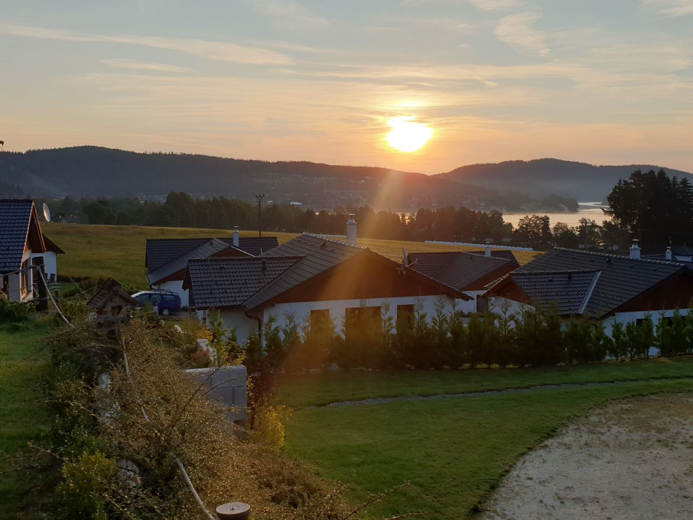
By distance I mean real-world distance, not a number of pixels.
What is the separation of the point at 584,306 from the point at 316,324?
1242cm

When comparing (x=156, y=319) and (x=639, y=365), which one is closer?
(x=156, y=319)

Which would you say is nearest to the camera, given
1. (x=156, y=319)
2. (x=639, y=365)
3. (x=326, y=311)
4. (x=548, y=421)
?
(x=548, y=421)

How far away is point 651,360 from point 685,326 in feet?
6.59

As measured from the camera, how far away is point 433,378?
14.7m

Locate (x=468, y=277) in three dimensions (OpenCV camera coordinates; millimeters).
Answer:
(7533, 1088, 39195)

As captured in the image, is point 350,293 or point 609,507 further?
point 350,293

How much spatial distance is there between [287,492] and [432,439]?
3.59 m

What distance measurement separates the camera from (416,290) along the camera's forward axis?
20293 mm

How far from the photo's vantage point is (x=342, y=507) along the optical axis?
21.1 feet

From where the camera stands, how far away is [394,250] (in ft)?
235

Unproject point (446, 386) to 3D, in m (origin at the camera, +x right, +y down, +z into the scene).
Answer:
(2.15, 2.71, 13.75)

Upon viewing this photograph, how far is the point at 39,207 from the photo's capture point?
2886 cm

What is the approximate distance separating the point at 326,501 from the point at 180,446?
129 centimetres

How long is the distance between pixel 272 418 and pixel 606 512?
163 inches

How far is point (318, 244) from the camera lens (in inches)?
980

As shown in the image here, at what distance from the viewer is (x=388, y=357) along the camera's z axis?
1596 centimetres

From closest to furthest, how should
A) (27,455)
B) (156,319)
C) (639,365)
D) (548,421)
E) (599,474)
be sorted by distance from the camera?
(27,455), (599,474), (548,421), (156,319), (639,365)

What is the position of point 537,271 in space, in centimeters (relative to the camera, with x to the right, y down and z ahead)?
(951, 59, 3143)

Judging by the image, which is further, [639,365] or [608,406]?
[639,365]

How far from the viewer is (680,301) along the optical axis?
23.2m

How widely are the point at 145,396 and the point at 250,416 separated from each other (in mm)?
2739

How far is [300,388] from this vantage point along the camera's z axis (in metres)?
13.5
